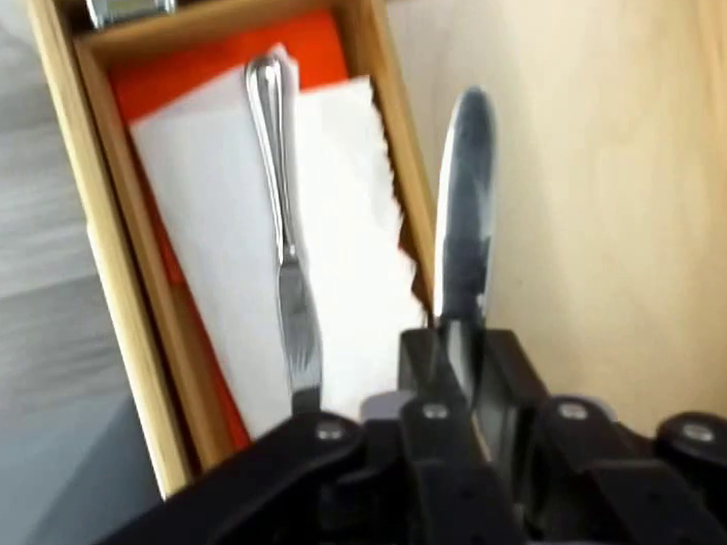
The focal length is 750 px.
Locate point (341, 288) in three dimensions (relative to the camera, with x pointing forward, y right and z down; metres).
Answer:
(0.436, -0.013, 0.009)

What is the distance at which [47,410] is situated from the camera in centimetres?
109.9

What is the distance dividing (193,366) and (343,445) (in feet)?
1.036

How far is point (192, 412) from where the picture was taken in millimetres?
387

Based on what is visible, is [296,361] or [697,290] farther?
[697,290]

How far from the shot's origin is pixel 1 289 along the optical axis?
1.104m

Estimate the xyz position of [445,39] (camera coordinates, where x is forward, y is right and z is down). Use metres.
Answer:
(0.453, 0.048, -0.137)

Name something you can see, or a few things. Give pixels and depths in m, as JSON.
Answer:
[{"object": "butter knife", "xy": [287, 270], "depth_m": 0.429}, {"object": "fork", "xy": [296, 313], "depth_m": 0.433}, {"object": "wooden insert", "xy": [365, 37], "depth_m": 0.414}, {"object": "drawer", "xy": [621, 192], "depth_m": 0.479}]

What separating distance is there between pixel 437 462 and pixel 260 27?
1.172ft

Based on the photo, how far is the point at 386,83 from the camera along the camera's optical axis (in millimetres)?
403

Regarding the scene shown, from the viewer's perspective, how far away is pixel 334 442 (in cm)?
11.6

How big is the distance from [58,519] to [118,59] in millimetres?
398

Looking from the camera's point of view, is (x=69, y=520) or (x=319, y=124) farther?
(x=69, y=520)

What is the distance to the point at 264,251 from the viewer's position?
0.428 metres

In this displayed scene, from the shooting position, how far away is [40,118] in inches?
42.92

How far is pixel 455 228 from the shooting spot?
162 mm

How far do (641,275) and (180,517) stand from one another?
0.437 meters

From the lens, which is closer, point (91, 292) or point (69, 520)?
point (69, 520)
